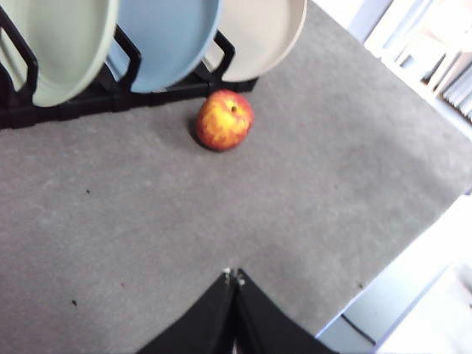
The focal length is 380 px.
between the blue plate seen at x=171, y=31 and the plate rack seen at x=2, y=108, the one farther from the fingertips is the blue plate.
The blue plate seen at x=171, y=31 is the target; the vertical direction the apple needs to travel in the image is up.
Relative to the apple, the plate rack seen at x=2, y=108 is on the left in the image.
